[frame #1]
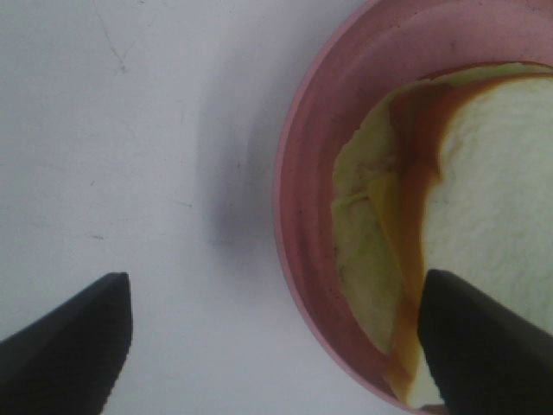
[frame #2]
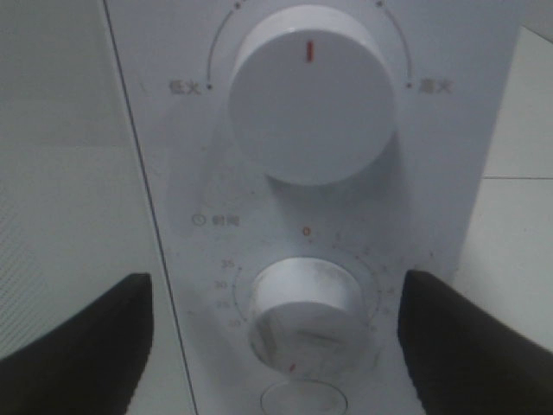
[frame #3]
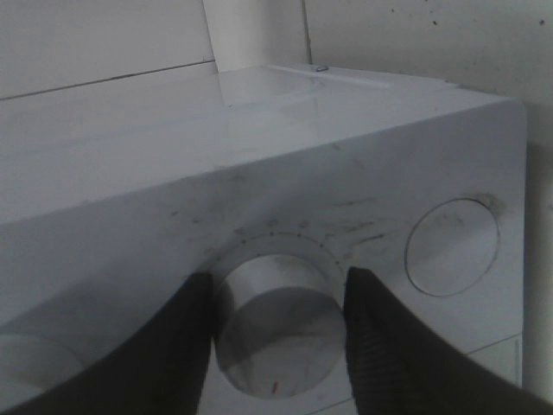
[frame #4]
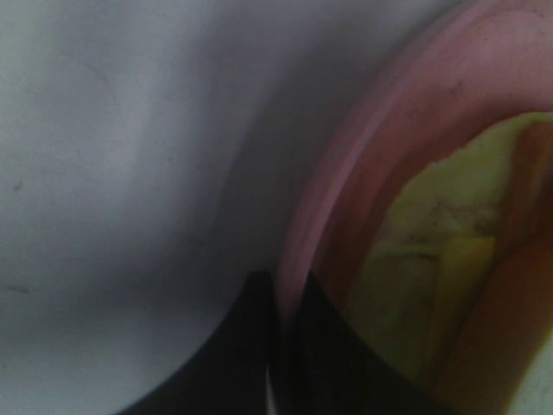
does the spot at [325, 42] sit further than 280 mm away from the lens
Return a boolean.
false
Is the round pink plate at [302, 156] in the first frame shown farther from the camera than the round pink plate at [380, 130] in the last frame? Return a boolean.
true
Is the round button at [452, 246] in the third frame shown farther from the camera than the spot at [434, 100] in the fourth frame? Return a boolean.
true
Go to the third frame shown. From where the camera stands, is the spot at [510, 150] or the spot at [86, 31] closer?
spot at [510, 150]
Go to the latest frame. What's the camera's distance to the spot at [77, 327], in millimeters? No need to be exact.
118
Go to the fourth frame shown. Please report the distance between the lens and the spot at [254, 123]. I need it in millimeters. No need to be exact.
123
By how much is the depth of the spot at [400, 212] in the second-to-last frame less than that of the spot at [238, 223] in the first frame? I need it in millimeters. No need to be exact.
76
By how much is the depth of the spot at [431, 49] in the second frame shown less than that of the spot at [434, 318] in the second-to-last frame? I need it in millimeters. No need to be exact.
53
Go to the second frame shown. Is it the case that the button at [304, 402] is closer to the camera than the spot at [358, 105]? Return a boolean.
false
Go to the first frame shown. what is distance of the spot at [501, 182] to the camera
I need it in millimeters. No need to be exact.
179
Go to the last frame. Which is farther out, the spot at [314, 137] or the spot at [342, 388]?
spot at [314, 137]
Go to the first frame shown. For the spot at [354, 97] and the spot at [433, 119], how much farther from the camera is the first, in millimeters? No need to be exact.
29
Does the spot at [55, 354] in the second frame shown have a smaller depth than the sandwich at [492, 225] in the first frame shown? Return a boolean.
true
